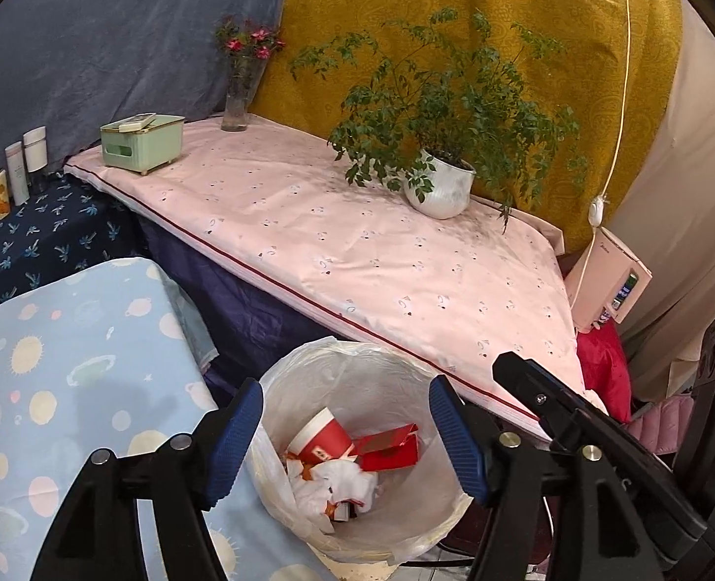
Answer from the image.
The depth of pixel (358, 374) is 38.5 centimetres.
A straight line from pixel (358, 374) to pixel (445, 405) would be 29.3 centimetres long.
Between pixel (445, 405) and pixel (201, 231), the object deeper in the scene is pixel (201, 231).
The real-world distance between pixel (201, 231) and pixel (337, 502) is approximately 45.0 centimetres.
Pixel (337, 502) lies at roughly 34.6 centimetres from the camera.
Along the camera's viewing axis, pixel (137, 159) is 47.8 centimetres out.
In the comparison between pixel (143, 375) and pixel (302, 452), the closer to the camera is pixel (143, 375).
